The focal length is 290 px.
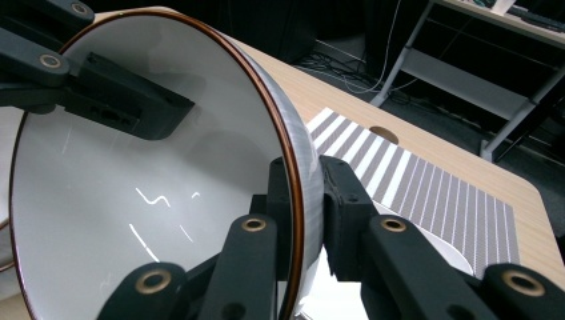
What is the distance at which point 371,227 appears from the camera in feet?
0.220

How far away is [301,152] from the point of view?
3.01 inches

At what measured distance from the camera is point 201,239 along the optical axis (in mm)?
147

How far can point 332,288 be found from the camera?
0.244 metres

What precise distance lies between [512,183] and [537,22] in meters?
1.315

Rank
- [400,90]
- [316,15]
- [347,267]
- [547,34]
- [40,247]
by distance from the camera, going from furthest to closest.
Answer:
[400,90] → [316,15] → [547,34] → [40,247] → [347,267]

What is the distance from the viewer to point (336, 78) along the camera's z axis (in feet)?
6.998

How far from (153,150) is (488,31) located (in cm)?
204.1

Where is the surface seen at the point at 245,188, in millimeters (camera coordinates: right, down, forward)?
(-17, 14, 136)

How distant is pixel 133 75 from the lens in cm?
10.3

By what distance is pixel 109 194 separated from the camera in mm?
143

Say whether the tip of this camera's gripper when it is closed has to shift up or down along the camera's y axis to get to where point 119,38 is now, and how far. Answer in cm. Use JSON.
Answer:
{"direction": "up", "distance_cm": 4.5}

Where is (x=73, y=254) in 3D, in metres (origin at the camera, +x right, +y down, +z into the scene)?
(-0.092, 0.042, 0.127)

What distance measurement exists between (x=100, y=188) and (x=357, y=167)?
0.998 ft

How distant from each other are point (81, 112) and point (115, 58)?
0.89 inches

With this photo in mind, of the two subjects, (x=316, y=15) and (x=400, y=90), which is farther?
(x=400, y=90)

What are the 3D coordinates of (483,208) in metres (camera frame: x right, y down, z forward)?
(0.267, 0.065, 0.382)

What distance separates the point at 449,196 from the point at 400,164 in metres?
0.074

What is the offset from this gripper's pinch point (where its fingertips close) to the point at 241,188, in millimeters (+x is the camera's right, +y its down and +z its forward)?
(-28, 7, 25)

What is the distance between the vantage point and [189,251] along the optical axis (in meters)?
0.147

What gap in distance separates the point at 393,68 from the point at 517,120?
77.3 cm

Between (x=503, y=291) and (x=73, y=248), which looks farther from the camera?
(x=73, y=248)

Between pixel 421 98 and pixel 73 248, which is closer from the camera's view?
pixel 73 248

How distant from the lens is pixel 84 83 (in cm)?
9.5

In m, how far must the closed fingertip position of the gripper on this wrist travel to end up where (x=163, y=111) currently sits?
0.061

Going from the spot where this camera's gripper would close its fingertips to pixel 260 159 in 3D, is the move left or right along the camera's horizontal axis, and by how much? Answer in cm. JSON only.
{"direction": "left", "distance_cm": 1.8}

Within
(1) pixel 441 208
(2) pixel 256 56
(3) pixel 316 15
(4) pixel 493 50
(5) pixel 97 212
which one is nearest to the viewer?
(5) pixel 97 212
